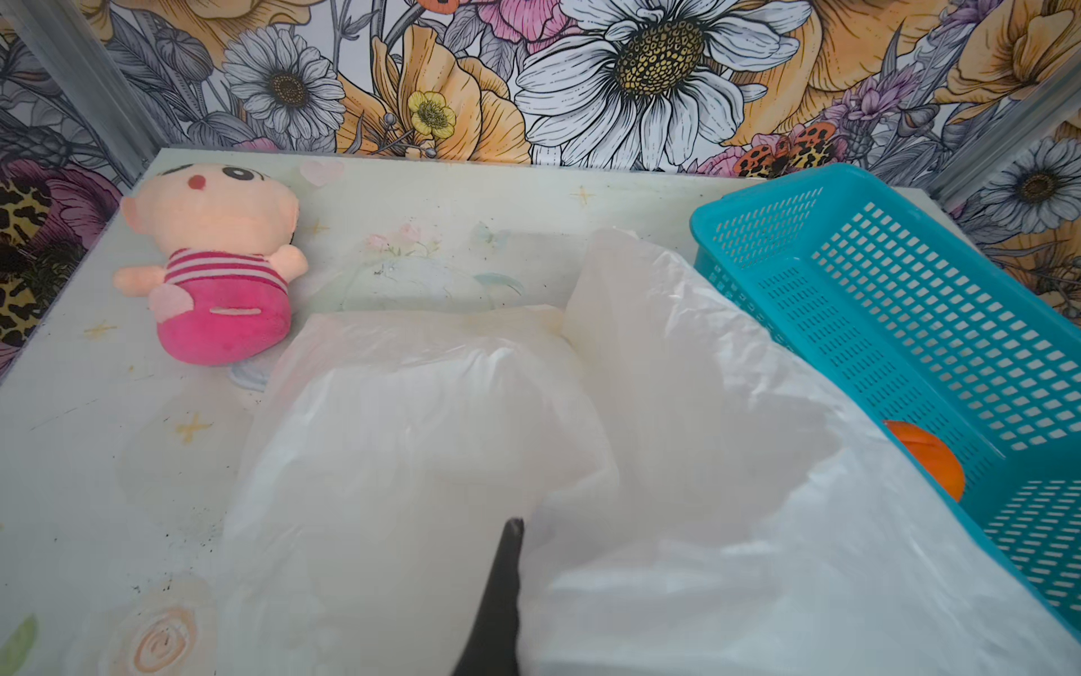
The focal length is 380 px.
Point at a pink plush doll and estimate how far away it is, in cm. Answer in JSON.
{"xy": [215, 214], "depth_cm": 31.0}
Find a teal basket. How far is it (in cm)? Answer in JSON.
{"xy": [947, 350], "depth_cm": 39.8}
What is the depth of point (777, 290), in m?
0.46
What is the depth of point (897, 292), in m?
0.42
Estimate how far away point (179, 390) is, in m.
0.31
